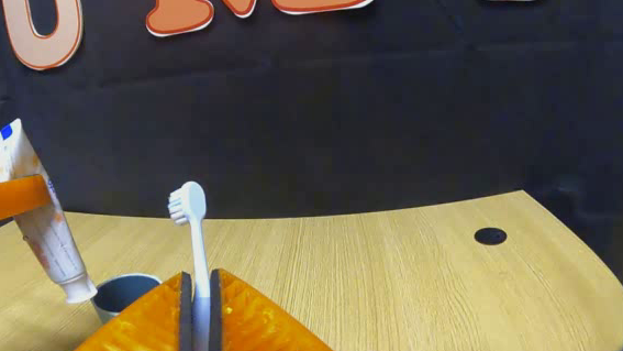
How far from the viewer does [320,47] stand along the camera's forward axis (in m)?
0.45

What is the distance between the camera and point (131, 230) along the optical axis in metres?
0.56

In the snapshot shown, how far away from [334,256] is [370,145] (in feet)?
0.61

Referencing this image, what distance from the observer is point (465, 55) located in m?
0.44

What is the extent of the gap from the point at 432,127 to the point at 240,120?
11.42 inches

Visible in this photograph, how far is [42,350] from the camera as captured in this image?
25.3 centimetres

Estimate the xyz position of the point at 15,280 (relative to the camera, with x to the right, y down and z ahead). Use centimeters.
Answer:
(-40.9, 20.5, 36.4)

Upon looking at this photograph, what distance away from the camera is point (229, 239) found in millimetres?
524

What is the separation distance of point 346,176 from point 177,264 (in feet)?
0.95

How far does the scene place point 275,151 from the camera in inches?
20.96

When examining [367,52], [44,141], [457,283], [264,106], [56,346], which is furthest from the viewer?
[44,141]

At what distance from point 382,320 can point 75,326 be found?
0.34 m

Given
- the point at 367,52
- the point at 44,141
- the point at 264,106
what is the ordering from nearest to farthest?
the point at 367,52 → the point at 264,106 → the point at 44,141

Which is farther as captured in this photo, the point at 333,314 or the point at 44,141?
the point at 44,141

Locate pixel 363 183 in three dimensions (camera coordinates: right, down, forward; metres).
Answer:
(0.082, 0.015, 0.546)

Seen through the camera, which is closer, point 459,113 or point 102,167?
point 459,113

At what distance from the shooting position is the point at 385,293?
0.38 m

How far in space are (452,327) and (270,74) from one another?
43.1 centimetres

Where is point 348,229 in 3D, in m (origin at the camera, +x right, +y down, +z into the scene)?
(0.060, 0.092, 0.530)

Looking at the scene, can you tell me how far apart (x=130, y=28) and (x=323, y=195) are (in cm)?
43.7

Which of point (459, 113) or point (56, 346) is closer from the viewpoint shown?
point (56, 346)

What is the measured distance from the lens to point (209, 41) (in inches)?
18.10

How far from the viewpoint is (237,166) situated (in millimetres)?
549
